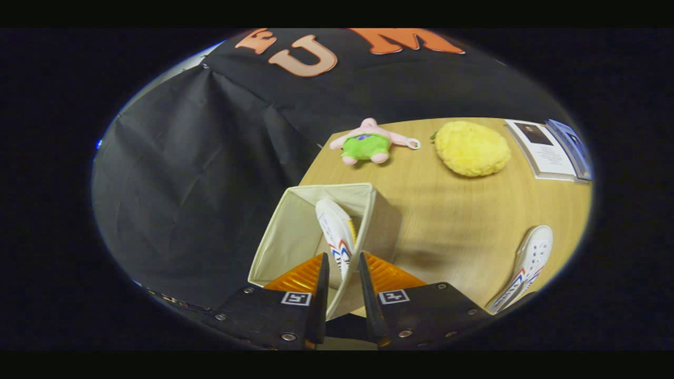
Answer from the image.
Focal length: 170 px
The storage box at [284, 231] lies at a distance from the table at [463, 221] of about 36.0 centimetres.
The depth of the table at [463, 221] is 26.7 centimetres.
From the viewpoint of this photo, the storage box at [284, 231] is 34.2 centimetres away.
